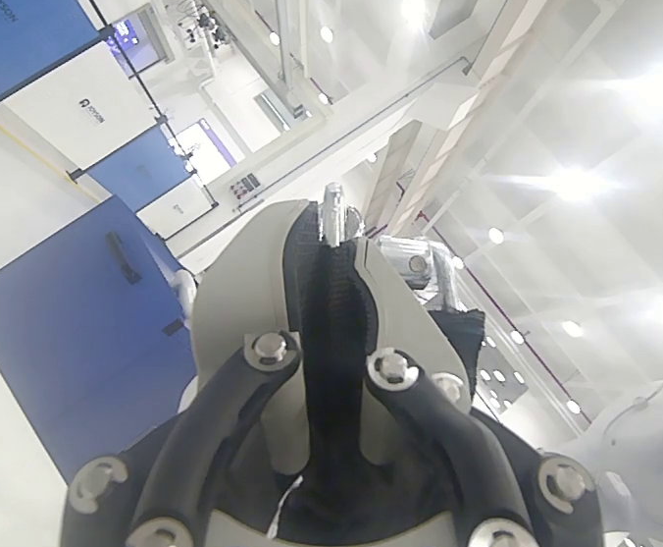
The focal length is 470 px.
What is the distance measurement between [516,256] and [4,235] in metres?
6.075

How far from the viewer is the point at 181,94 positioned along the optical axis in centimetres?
635.2

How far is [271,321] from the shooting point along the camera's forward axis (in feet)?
0.374

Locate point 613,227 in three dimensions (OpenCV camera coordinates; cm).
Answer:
(309.8, -50.2, 501.9)

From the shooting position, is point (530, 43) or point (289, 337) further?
point (530, 43)

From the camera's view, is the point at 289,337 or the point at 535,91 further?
the point at 535,91

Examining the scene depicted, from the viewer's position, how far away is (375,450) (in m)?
0.110

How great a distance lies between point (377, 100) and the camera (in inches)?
184.89

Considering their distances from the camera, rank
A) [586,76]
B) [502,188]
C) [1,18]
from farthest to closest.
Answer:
[502,188] > [586,76] > [1,18]

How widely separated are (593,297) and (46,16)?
6.410m

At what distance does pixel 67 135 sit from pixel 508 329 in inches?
251.58

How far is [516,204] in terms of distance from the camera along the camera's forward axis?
6.152 m

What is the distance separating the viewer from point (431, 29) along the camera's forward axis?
15.009 ft

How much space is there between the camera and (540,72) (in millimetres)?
4585

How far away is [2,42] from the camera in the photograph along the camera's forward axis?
2.737 m

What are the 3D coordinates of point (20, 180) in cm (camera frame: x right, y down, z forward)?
(-216.1, -64.2, 317.0)

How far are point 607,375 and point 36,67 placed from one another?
24.140 ft

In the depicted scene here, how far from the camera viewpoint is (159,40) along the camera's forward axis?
246.67 inches

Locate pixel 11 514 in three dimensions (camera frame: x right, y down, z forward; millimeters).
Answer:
(-311, 234, 452)

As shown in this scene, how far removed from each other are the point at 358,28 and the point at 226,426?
6.805m

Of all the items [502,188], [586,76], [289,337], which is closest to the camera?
[289,337]

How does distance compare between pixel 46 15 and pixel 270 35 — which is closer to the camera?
pixel 46 15

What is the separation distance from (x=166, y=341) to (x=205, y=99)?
609.2 centimetres
